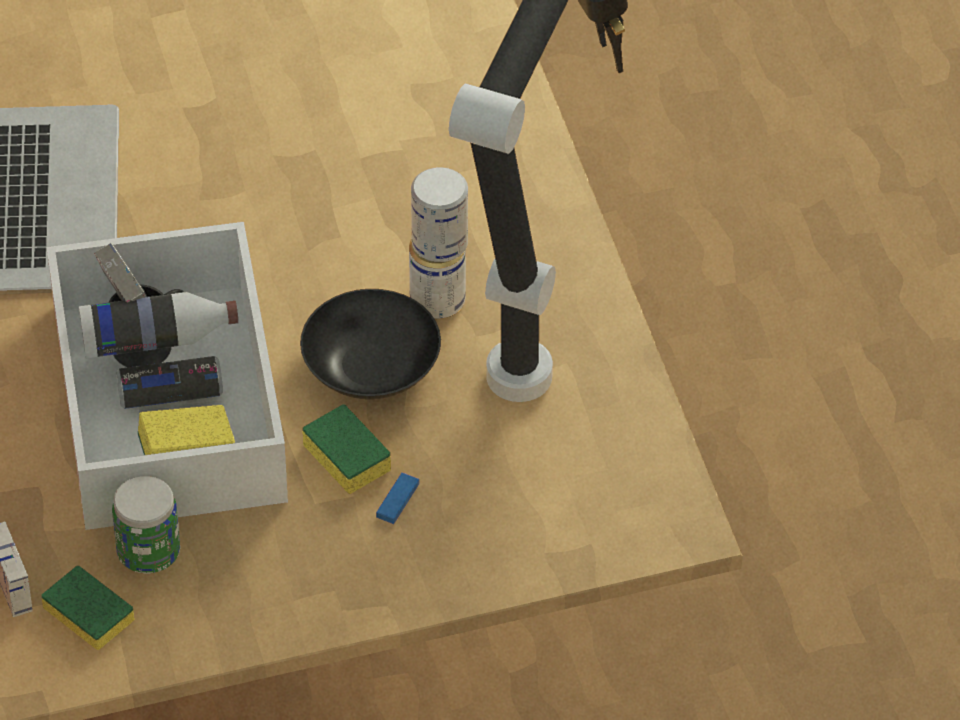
1. For the log: distance between the box located at (x=119, y=274) and the can located at (x=439, y=214)? Reply in plain English.
A straight line from the box located at (x=119, y=274) to the can located at (x=439, y=214) would be 0.42 m long.
2. For the log: distance between the spot at pixel (x=90, y=370) and the block located at (x=397, y=498)? Reply in plain English.
A straight line from the spot at pixel (x=90, y=370) to the block located at (x=397, y=498) would be 0.46 m long.
3. For the log: distance between the spot at pixel (x=282, y=632) and the spot at pixel (x=922, y=661)? Reply in plain English.
A straight line from the spot at pixel (x=282, y=632) to the spot at pixel (x=922, y=661) would be 1.26 m long.
